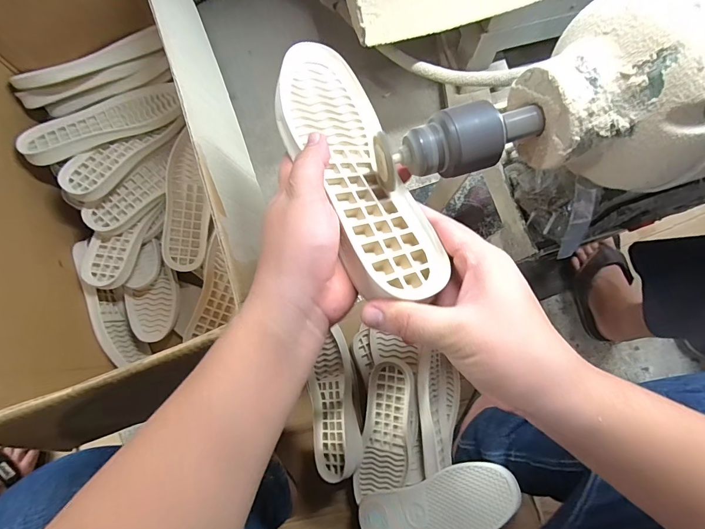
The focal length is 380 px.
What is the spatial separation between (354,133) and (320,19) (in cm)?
77.5

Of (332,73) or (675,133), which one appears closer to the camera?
(675,133)

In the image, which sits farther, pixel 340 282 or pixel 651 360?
pixel 651 360

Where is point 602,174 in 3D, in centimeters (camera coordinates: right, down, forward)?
(22.3, -8.0, 33.6)

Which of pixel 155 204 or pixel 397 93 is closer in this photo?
pixel 155 204

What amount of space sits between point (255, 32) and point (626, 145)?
0.929m

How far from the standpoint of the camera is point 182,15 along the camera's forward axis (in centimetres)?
54.3

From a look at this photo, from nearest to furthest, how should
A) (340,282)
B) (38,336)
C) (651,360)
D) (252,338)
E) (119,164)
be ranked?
(252,338) < (340,282) < (38,336) < (119,164) < (651,360)

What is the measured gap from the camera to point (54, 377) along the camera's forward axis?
20.26 inches

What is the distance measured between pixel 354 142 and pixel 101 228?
0.549 meters

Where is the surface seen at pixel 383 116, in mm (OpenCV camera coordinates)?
(75, -358, 913)

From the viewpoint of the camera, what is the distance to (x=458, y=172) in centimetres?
30.3

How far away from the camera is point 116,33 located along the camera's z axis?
2.333ft

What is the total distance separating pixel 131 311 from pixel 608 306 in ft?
3.094

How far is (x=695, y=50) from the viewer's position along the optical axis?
0.251m

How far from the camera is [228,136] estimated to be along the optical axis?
51.4 cm

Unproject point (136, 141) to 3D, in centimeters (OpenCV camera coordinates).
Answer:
(-39.2, -22.2, 68.4)

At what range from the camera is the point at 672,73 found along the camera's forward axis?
0.853 feet

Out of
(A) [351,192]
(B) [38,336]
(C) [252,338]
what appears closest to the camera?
(C) [252,338]

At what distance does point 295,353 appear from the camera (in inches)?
9.84

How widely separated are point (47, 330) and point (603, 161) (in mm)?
686

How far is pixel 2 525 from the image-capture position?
25.3 cm

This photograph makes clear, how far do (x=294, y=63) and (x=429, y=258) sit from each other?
23.8 centimetres
